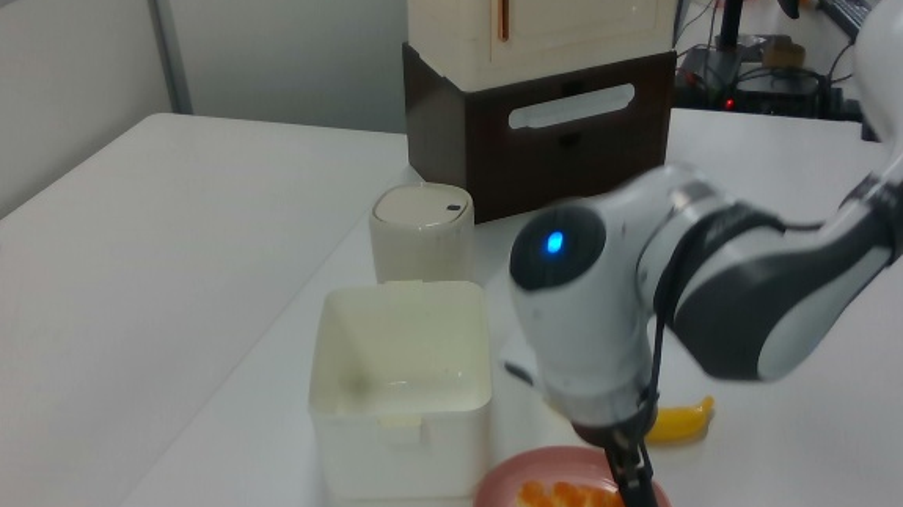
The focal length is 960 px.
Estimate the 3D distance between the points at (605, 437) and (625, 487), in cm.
4.8
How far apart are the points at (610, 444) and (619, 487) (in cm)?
3.6
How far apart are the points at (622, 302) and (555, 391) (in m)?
0.12
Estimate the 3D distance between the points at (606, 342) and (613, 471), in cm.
20.4
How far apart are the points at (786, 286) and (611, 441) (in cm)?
23.0
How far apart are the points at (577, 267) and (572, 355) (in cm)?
7.5
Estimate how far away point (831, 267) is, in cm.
61.0
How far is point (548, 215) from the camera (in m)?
0.66
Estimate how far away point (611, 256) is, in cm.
63.0
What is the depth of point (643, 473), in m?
0.83
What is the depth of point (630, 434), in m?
0.78
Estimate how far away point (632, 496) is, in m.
0.80
